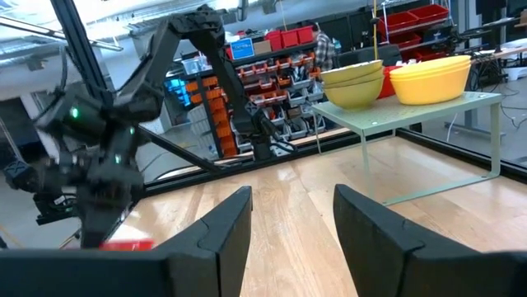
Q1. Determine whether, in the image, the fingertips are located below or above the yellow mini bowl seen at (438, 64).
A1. below

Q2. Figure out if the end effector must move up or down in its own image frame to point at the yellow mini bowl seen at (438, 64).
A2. up

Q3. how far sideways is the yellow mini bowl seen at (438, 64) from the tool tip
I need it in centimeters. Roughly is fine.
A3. 25 centimetres to the right

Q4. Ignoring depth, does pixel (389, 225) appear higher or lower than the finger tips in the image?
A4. lower

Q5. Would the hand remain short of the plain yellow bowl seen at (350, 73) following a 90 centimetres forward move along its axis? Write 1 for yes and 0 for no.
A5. 0

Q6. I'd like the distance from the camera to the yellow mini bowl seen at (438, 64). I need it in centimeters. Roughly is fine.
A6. 40 centimetres

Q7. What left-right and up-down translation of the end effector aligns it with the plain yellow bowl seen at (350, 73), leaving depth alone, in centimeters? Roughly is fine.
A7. 14 centimetres to the right, 2 centimetres up

